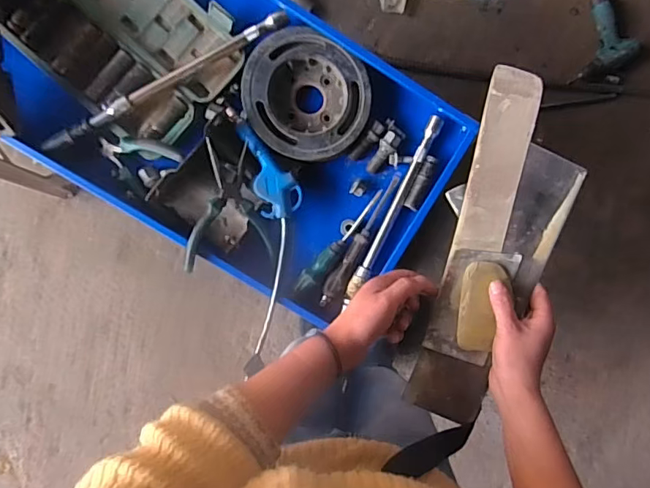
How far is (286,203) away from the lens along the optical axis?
2.260 feet

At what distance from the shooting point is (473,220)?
1.693ft

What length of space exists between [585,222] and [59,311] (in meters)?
1.461

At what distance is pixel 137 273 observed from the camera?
1.445m

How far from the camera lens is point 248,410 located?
412mm

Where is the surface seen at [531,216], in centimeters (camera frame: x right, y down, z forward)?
(22.6, -3.0, 50.7)

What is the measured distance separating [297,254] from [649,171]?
103.9cm

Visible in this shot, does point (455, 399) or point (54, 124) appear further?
point (54, 124)

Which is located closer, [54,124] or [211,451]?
[211,451]

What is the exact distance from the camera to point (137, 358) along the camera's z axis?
144.3cm

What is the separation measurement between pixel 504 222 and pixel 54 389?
4.602 feet

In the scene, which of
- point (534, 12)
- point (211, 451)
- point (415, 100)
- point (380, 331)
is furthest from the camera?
point (534, 12)

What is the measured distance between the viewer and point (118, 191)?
2.442 ft

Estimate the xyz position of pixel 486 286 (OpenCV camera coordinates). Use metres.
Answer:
(0.174, 0.045, 0.501)

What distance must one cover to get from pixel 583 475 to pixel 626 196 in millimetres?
830

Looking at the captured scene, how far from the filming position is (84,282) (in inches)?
57.40

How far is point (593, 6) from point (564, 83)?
0.613 feet

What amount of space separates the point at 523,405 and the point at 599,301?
1.017 meters

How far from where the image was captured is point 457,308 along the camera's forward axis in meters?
0.509

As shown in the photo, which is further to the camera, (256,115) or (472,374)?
(256,115)

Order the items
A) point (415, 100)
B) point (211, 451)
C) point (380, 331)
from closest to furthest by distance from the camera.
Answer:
point (211, 451)
point (380, 331)
point (415, 100)

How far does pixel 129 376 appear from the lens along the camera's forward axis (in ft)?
4.737

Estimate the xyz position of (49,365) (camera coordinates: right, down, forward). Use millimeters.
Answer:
(-736, 342, 1475)
